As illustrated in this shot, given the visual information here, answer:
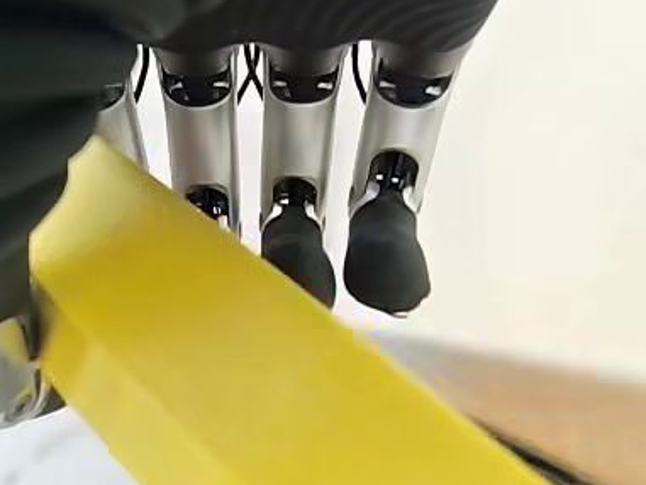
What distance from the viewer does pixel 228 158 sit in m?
0.162

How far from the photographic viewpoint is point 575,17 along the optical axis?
0.720 feet

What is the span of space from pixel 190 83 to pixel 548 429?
19.1cm

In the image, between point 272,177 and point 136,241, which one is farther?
point 272,177

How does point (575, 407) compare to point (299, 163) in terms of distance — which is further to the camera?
point (575, 407)

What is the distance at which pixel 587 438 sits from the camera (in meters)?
0.217

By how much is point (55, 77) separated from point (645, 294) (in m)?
0.230

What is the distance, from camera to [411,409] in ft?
0.409

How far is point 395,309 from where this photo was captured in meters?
0.144

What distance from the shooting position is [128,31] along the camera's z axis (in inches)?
2.16

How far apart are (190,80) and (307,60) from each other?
3.3cm

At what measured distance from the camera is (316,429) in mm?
115

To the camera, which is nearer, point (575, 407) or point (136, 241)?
point (136, 241)

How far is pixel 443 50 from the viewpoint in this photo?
98 millimetres

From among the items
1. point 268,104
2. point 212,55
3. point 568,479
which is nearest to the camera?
point 212,55

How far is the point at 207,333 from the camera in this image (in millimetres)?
107

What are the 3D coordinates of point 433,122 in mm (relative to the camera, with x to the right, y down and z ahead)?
(30, -33, 159)

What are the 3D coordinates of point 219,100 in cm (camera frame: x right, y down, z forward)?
(-2.9, -4.0, 15.1)

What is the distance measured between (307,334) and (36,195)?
70 millimetres

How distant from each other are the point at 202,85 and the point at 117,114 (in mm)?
26

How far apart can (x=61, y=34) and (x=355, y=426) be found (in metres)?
0.099

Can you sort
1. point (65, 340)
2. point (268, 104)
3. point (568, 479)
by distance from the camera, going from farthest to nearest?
1. point (568, 479)
2. point (268, 104)
3. point (65, 340)

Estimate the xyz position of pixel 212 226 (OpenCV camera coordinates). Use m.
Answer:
(-0.024, -0.003, 0.113)
